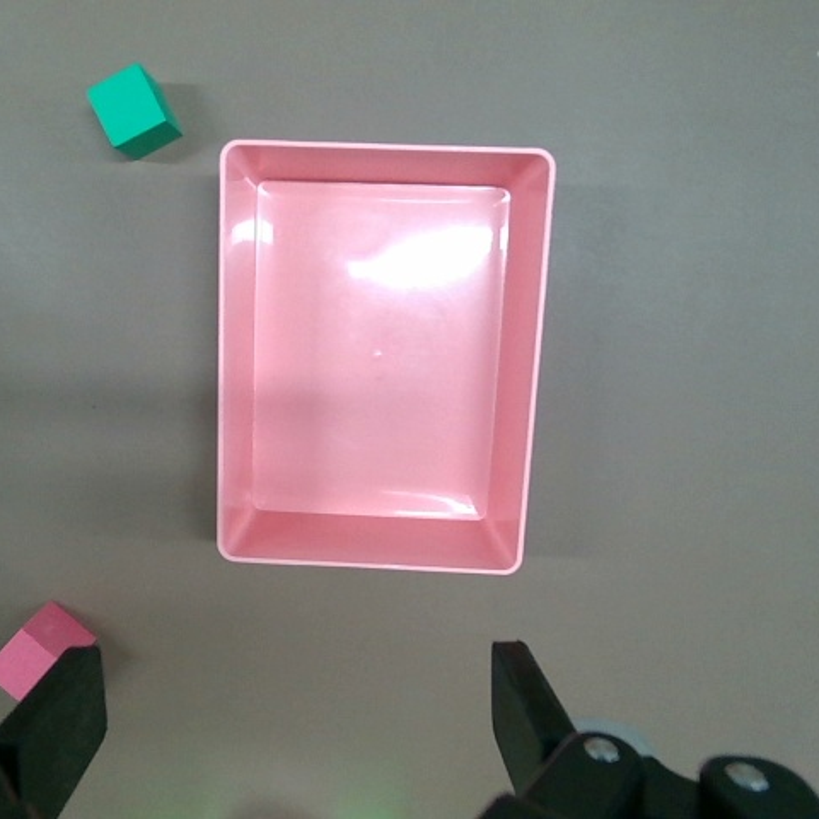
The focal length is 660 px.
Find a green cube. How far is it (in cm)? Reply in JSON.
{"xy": [135, 115], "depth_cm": 52.0}
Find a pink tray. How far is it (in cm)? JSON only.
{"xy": [384, 265], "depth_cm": 57.8}
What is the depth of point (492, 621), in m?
0.63
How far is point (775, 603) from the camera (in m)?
0.62
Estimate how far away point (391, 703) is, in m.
0.65
